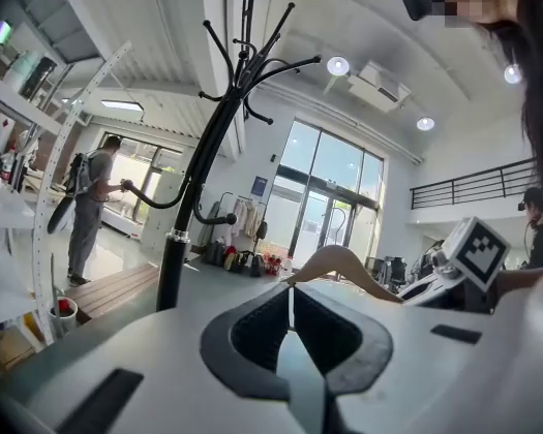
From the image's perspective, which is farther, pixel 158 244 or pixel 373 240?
pixel 373 240

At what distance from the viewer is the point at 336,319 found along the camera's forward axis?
0.212 feet

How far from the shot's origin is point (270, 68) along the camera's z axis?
307.4cm

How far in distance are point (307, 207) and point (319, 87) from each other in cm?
364.6

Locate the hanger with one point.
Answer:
(341, 261)

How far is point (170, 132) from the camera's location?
3.475 meters

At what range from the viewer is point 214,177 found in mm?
3578

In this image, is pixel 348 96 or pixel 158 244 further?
pixel 348 96

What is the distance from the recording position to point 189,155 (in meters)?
3.547

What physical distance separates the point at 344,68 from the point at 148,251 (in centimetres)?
599.1

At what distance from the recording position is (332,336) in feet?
0.220

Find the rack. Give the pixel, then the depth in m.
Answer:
(176, 248), 0.320 m

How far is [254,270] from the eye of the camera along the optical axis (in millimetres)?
3211

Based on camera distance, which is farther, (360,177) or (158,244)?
(360,177)

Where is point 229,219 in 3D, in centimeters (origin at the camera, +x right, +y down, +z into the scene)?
(-8.1, 0.5, 29.5)

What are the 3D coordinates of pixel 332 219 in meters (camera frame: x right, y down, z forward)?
(1.736, 0.090, 4.238)

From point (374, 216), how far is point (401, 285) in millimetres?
2302

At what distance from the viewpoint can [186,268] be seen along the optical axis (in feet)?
8.379

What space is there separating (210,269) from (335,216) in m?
3.458
